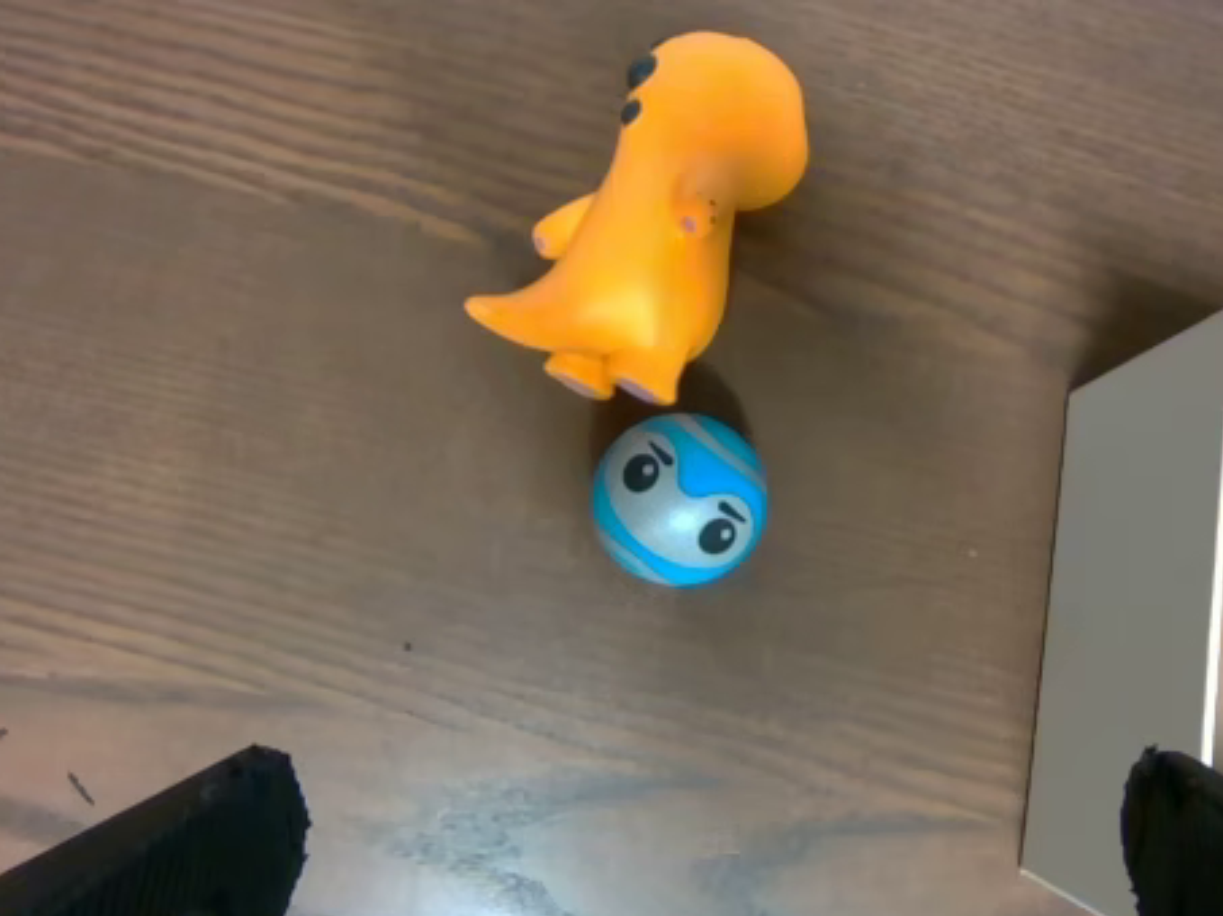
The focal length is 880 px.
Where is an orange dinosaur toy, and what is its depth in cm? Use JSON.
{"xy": [622, 309], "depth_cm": 28.2}
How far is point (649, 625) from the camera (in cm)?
32.4
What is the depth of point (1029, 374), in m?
0.354
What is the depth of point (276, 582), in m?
0.314
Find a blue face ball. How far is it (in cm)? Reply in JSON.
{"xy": [681, 490], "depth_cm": 27.1}
